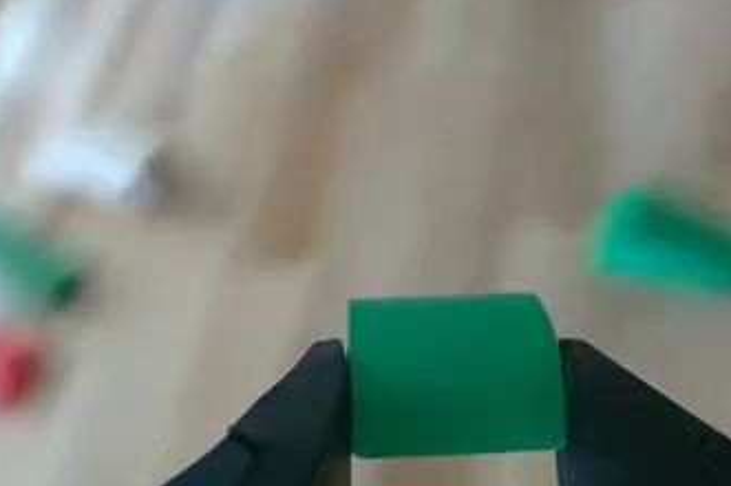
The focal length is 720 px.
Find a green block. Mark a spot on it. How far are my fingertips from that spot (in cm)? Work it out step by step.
Where the fingertips would meet: pixel (453, 381), depth ≈ 11.0 cm
Green block: pixel (453, 356), depth ≈ 9.9 cm
Ahead = object depth − fingertip depth = 9.9 − 11.0 = -1.1 cm
Right of the fingertips ≈ -0.1 cm
Down from the fingertips ≈ -0.5 cm
Straight-line distance = √(ahead² + right² + down²) = √((-1.1)² + (-0.1)² + (-0.5)²) = 1.2 cm
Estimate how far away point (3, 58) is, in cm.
43.2
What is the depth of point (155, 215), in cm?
35.5
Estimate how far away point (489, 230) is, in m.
0.32
